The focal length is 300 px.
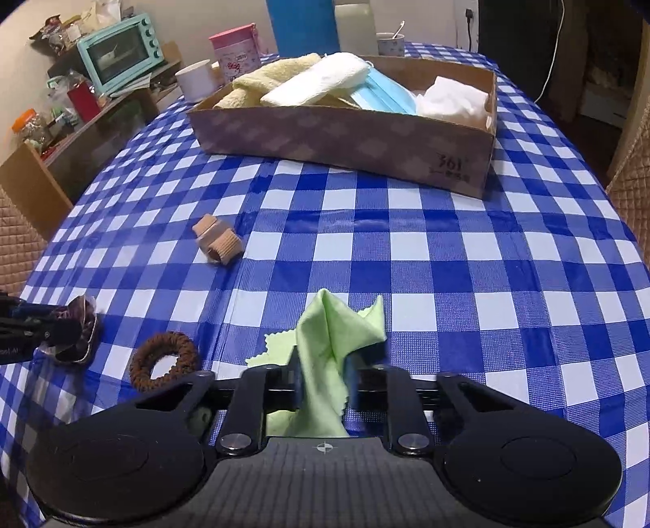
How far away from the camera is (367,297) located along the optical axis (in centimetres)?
19.6

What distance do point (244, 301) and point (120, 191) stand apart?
325 mm

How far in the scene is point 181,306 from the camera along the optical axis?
0.215 meters

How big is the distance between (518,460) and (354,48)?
575 millimetres

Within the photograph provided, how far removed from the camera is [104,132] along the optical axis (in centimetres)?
89.6

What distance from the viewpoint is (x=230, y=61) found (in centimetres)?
46.5

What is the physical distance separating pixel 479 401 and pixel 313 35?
1.920 feet

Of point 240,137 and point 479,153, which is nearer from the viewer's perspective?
point 479,153

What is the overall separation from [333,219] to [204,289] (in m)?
0.116

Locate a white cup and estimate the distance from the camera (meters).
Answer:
(197,79), 0.493 meters

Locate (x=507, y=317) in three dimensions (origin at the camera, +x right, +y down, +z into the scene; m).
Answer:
(0.117, 0.024, 0.169)

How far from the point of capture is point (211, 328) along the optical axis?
0.654 ft

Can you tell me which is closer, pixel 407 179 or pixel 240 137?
pixel 407 179

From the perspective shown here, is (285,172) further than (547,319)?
Yes

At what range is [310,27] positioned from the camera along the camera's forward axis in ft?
1.309

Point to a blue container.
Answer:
(302, 24)

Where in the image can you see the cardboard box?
(345,137)

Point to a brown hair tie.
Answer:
(164, 359)

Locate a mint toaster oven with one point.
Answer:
(121, 50)

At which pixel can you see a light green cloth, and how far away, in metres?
(329, 345), 0.146 metres

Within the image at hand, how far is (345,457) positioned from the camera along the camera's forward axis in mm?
53

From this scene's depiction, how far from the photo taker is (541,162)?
0.257 meters

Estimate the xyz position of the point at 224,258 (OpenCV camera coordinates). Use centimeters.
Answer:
(-7.5, -1.7, 21.9)
